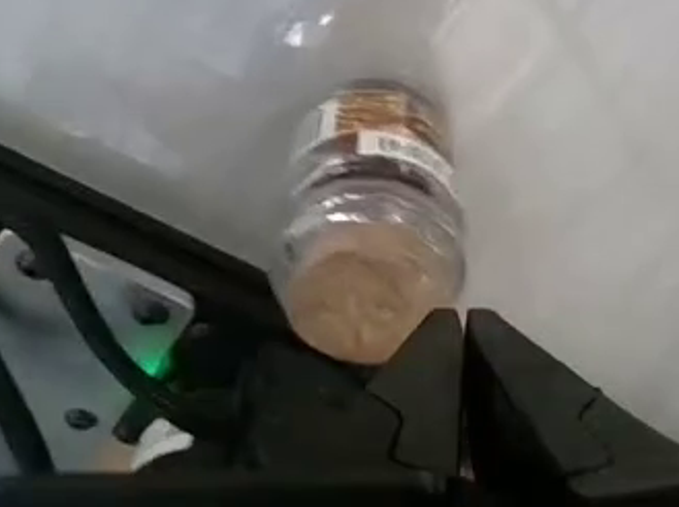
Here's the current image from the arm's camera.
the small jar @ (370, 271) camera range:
0.12 m
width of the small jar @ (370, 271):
0.03 m
